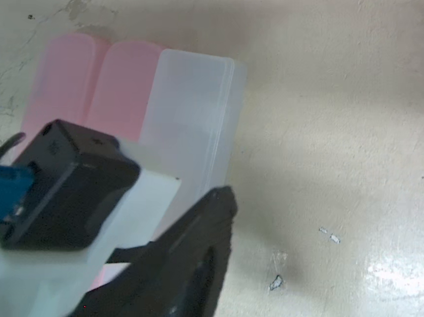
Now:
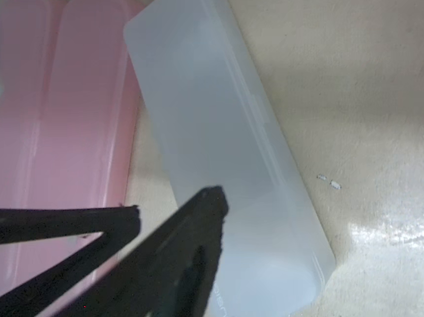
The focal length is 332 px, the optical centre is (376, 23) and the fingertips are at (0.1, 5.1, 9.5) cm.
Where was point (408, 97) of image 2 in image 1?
[405, 166]
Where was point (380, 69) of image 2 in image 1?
[382, 137]
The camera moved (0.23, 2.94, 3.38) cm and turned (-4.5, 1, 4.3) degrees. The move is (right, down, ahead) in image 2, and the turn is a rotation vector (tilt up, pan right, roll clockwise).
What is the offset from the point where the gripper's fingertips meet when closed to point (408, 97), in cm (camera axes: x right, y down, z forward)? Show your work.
Match in image 1: (405, 166)
Lens distortion: small, but non-square pixels can throw off triangulation
Depth ≈ 19.5 cm
Right of the camera ≈ 1.9 cm
Down from the camera ≈ 4.1 cm
From the fingertips = (right, down, depth) - fingertips = (1.9, 4.1, 19.5) - (0.1, 5.1, 9.5) = (1.8, -1.0, 10.0) cm
If I closed now, would that point be between the fingertips? no
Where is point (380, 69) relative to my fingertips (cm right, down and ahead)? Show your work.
Match in image 1: (382, 137)
Lens distortion: small, but non-square pixels can throw off triangulation
Depth ≈ 20.3 cm
Right of the camera = (x - centre x) × depth / focal length = (380 - 376) × 20.3 / 332 = 0.2 cm
Down from the camera = (y - centre y) × depth / focal length = (69 - 23) × 20.3 / 332 = 2.8 cm
From the fingertips = (right, down, depth) - fingertips = (0.2, 2.8, 20.3) - (0.1, 5.1, 9.5) = (0.1, -2.3, 10.8) cm
If I closed now, would that point be between the fingertips? no
